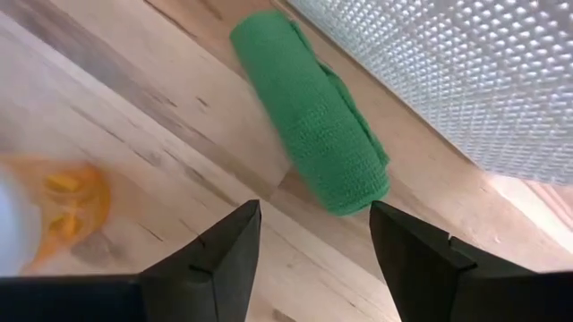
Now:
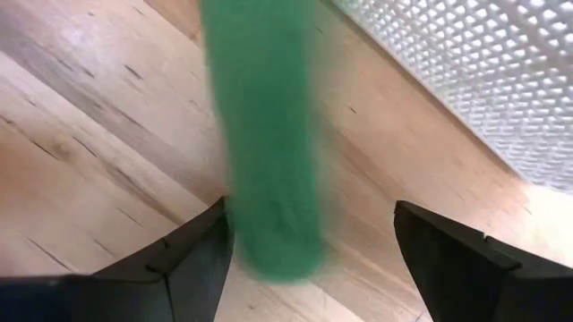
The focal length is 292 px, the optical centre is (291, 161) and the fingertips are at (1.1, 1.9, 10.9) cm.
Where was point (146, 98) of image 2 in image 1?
[212, 120]
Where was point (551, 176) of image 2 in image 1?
[494, 164]
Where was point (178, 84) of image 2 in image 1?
[235, 110]
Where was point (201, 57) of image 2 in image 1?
[249, 90]
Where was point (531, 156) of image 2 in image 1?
[479, 151]
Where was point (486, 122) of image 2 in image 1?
[448, 128]
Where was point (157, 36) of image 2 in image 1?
[218, 77]
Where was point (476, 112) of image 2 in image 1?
[441, 121]
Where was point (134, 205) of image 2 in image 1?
[207, 196]
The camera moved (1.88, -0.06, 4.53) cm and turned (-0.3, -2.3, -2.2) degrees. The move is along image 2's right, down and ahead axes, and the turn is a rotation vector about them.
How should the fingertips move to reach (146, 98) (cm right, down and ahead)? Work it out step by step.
Match in image 1: (212, 120)
Lens distortion: small
Corrected for the turn = (212, 120) rotated by (0.3, 2.3, 2.2) degrees = (226, 116)
Disparity in x = 226 − 146 = 80 px
Pixels from centre = 226 − 291 = -65 px
Depth = (focal length × move right − pixels from centre × move ahead) / disparity = (292 × 1.88 − (-65) × 4.53) / 80 = (548.96 − (-294.45)) / 80 = 843.41 / 80 = 10.5 cm
Right of the camera = (x − centre x) × depth / focal length = (146 − 291) × 10.5 / 292 = -5.2 cm
Down from the camera = (y − centre y) × depth / focal length = (98 − 161) × 10.5 / 292 = -2.3 cm
Offset = (right, down, depth) − fingertips = (-5.2, -2.3, 10.5) − (1.1, 1.9, 10.9) = (-6.3, -4.2, -0.4) cm
Is that point where the fingertips would close? no
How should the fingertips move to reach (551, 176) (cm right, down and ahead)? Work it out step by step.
Match in image 1: (494, 164)
Lens distortion: small
Corrected for the turn = (494, 164) rotated by (0.3, 2.3, 2.2) degrees = (512, 171)
Disparity in x = 512 − 551 = -39 px
Pixels from centre = 512 − 291 = 221 px
Depth = (focal length × move right − pixels from centre × move ahead) / disparity = (292 × 1.88 − 221 × 4.53) / (-39) = (548.96 − 1001.13) / (-39) = -452.17 / (-39) = 11.6 cm
Right of the camera ≈ 10.5 cm
Down from the camera ≈ 0.6 cm
Offset = (right, down, depth) − fingertips = (10.5, 0.6, 11.6) − (1.1, 1.9, 10.9) = (9.4, -1.3, 0.7) cm
Is that point where the fingertips would close? no
